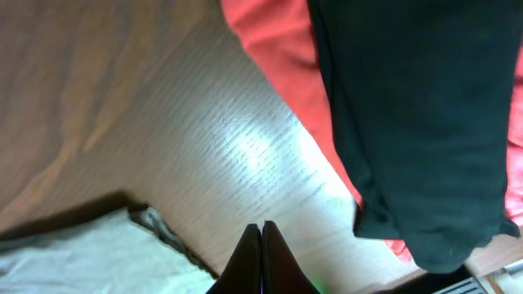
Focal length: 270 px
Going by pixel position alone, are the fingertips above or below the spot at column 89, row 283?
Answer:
Above.
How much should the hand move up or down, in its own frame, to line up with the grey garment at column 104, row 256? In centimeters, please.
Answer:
Down 14.3 centimeters.
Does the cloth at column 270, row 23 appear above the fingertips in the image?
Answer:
Yes.
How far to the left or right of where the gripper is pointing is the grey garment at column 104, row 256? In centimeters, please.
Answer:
Left 15.8 centimeters.
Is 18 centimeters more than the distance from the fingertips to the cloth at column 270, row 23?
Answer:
Yes.
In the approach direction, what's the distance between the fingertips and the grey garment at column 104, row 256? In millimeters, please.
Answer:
123 millimeters.
